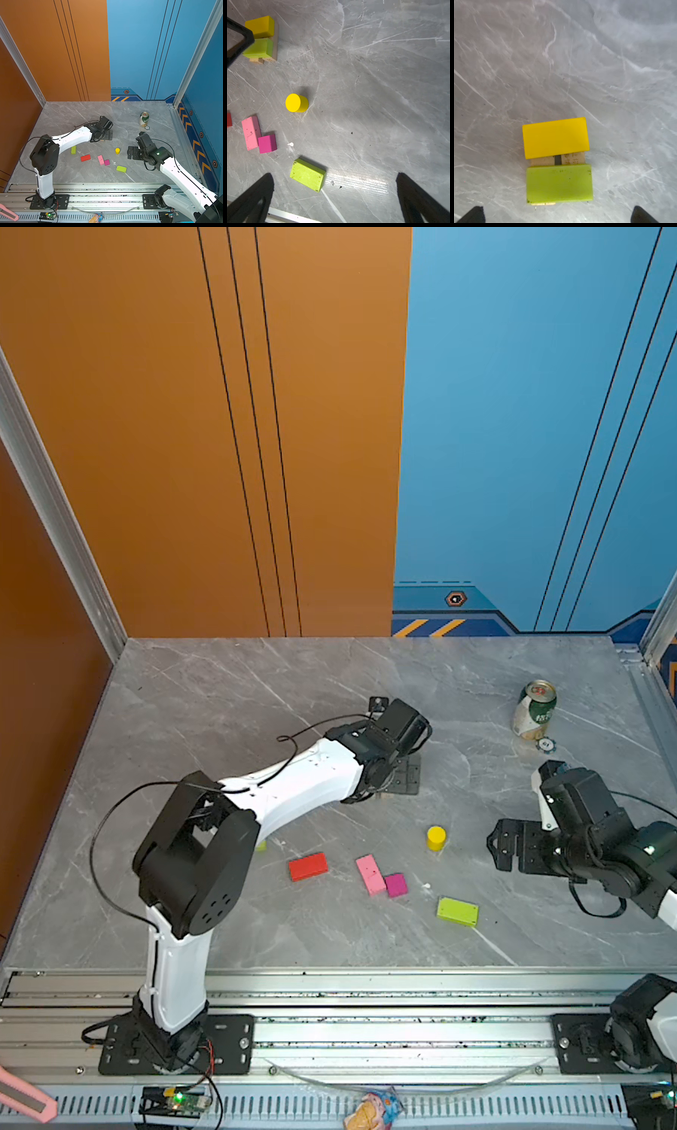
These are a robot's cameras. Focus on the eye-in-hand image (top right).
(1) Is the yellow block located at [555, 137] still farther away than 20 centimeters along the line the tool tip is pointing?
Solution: no
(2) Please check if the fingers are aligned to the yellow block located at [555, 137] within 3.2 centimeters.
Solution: yes
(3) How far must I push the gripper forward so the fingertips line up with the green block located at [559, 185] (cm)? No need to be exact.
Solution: roughly 4 centimeters
